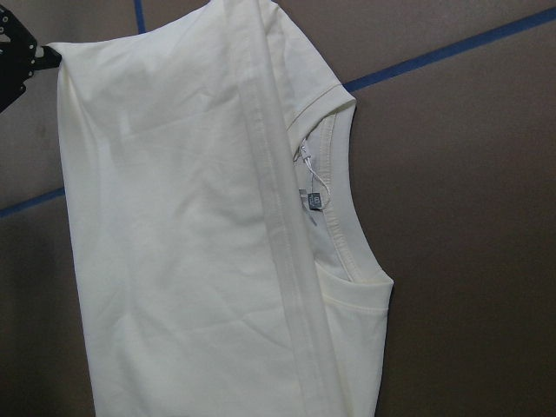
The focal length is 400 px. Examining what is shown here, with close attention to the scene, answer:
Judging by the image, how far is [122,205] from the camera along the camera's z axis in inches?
17.73

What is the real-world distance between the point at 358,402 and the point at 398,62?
0.295m

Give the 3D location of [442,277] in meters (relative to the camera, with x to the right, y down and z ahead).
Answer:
(0.132, 0.057, 0.324)

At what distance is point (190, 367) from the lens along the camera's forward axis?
391 millimetres

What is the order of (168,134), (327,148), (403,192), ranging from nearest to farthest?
(403,192)
(327,148)
(168,134)

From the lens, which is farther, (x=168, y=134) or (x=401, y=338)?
(x=168, y=134)

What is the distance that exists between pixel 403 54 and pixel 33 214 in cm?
47.2

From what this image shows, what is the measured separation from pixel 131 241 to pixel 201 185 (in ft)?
0.344

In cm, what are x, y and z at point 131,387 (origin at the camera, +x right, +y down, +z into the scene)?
(-15.2, 18.5, 41.2)

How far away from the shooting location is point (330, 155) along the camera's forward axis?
367 mm

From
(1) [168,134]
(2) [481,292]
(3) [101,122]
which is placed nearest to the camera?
(2) [481,292]

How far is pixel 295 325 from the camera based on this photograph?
361 mm

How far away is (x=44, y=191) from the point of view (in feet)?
1.661

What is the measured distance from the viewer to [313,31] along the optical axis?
390 millimetres

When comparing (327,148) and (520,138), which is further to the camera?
(327,148)

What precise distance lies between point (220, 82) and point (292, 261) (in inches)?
7.89

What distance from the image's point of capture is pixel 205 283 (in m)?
0.399

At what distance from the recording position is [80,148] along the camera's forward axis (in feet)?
1.596

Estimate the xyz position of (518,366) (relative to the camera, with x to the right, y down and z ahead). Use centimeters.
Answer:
(17.8, 11.8, 29.8)

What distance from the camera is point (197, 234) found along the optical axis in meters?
0.409

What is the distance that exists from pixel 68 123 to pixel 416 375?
0.471 meters

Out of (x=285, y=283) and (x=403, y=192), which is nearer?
(x=403, y=192)

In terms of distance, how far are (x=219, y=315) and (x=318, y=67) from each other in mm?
255
